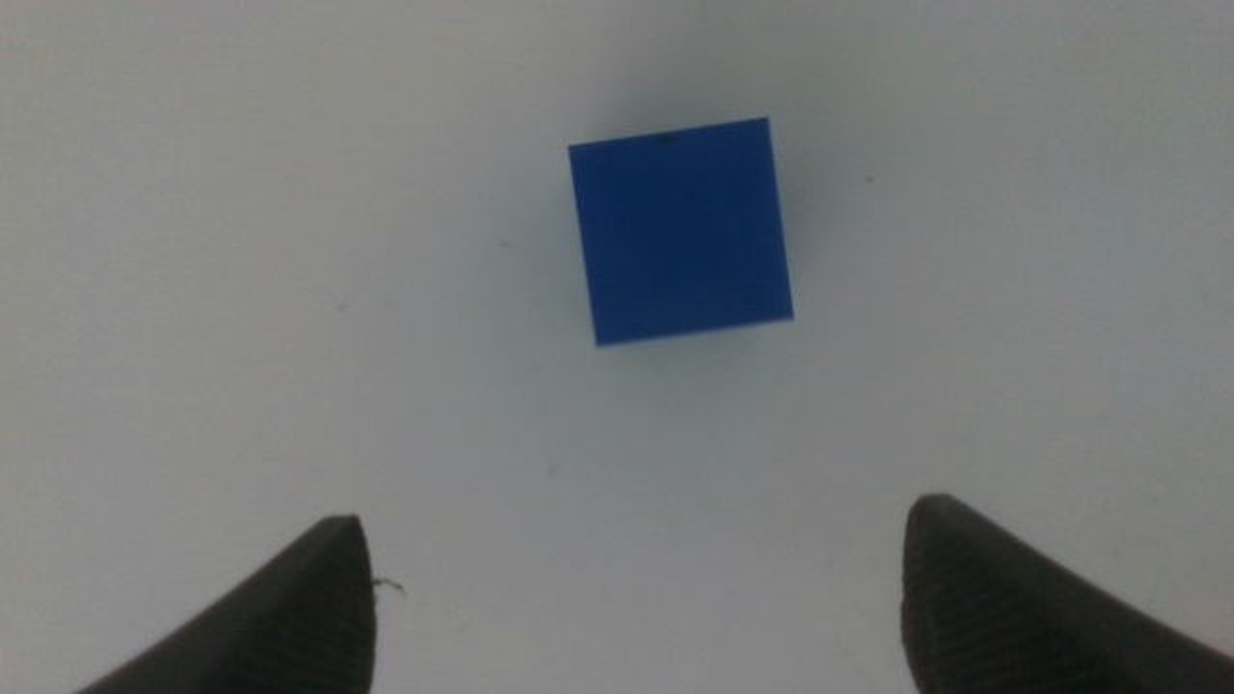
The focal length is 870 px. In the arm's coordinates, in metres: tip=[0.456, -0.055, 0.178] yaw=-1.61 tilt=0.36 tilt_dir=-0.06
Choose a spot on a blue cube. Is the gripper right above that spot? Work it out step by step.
Blue cube: pixel (675, 189)
Spot straight below the gripper: (635, 432)
Error right in the image ≈ 0.012 m
Error up in the image ≈ 0.067 m
Image right, in the arm's axes = (cos(yaw), sin(yaw)) = (cos(-1.61), sin(-1.61)) = (-0.039, -0.999)
Image up, in the arm's axes = (-sin(yaw), cos(yaw)) = (0.999, -0.039)
Move = error right × image right + error up × image up = 0.012 × (-0.039, -0.999) + 0.067 × (0.999, -0.039) = (0.066, -0.015) m
Target = tip + move = (0.456, -0.055) + (0.066, -0.015) = (0.522, -0.070) m
Distance to move = √(0.066² + (-0.015)²) = 0.068 m
Lined up (within 0.02 m)? 0.068 ≥ 0.02, so no
